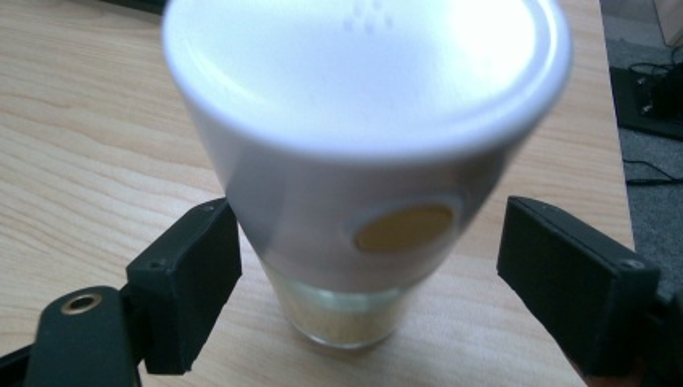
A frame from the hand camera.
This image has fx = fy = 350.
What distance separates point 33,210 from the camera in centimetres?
18.1 centimetres.
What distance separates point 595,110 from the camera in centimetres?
22.4 centimetres.
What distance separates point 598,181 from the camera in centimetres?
19.4 centimetres.
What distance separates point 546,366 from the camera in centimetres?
14.4 centimetres.
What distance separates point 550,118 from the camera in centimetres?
22.0 centimetres.
